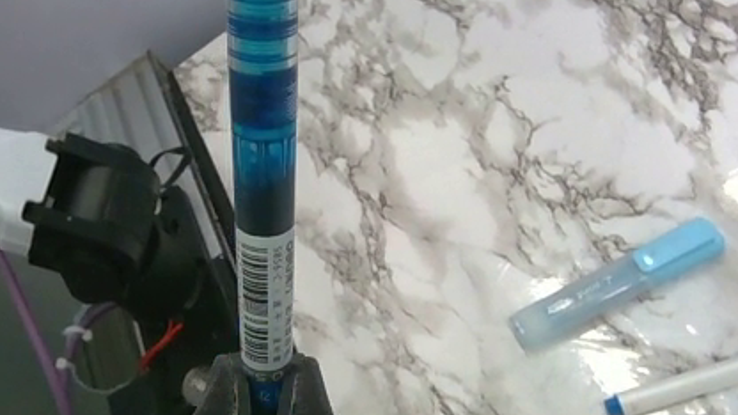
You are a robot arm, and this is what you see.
Can I get the width of the blue cap at (x=694, y=243) (cm)?
~2.3 cm

How long is the blue cap at (x=694, y=243), measured along its longest visible side (cm)?
~4.3 cm

How far does the camera sit from the blue cap at (x=694, y=243) (cm)?
~36.6 cm

